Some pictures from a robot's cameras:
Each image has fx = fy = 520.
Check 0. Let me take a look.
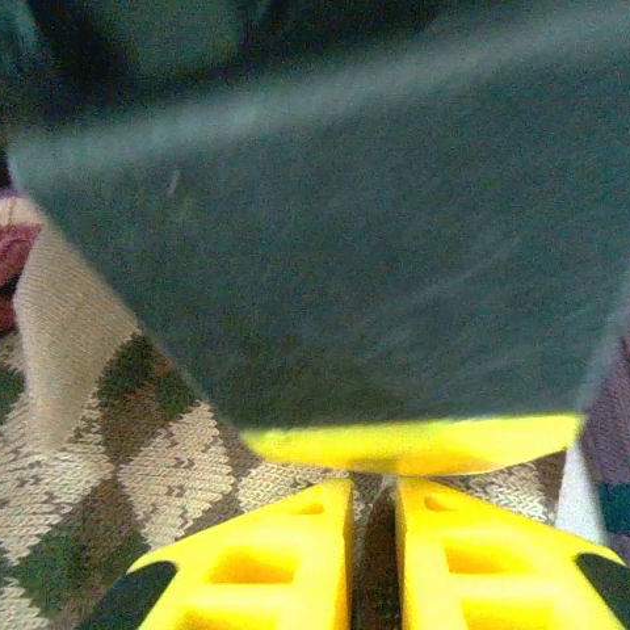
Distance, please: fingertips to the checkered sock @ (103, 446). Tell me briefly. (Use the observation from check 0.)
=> 6.7 cm in a straight line.
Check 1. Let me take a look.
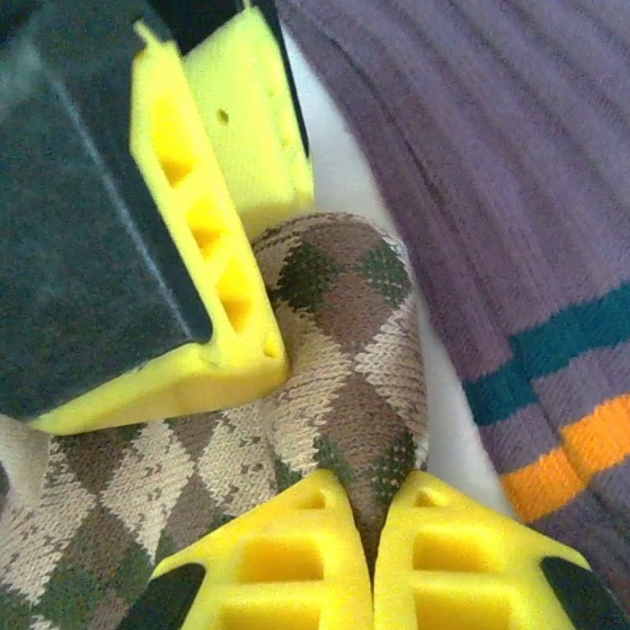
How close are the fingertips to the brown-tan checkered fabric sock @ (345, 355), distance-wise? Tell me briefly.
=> The gap is 2.8 cm.
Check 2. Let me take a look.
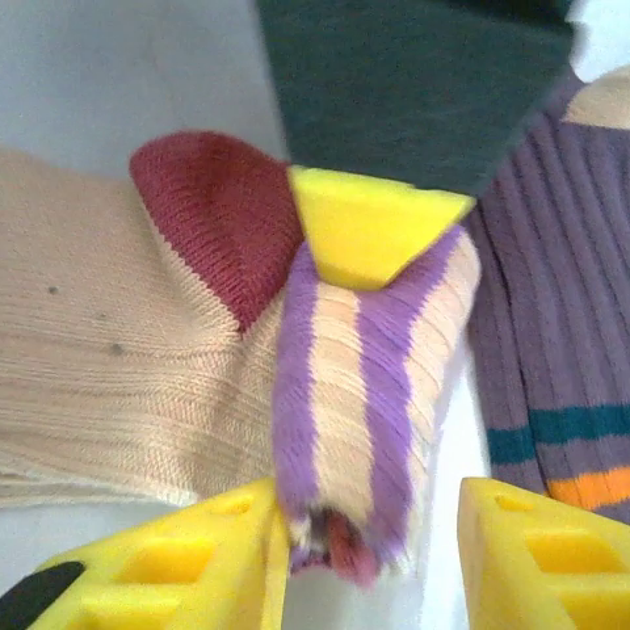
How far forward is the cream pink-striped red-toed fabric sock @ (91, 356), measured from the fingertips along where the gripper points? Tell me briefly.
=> Roughly 3.1 cm.
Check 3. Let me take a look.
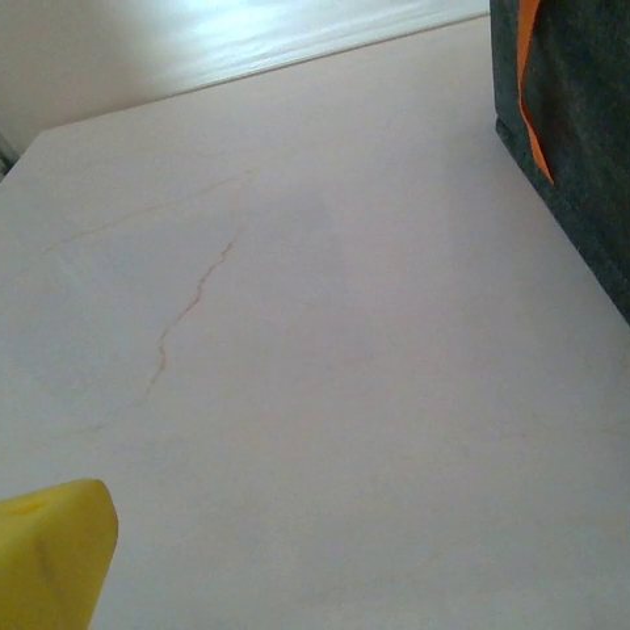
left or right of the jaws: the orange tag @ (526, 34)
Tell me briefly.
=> Right for the orange tag @ (526, 34).
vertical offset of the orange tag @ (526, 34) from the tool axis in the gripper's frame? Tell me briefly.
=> Approximately 8.4 cm up.
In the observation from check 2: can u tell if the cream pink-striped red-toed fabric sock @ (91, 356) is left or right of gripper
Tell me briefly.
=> Looks like left.
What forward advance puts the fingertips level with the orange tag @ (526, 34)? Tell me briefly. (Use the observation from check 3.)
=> The orange tag @ (526, 34) is 15.7 cm ahead.
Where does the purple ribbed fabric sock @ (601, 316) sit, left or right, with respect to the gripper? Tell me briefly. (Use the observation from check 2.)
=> I'd say right.
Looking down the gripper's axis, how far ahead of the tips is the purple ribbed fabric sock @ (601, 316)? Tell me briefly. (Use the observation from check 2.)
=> About 8.0 cm along the axis.
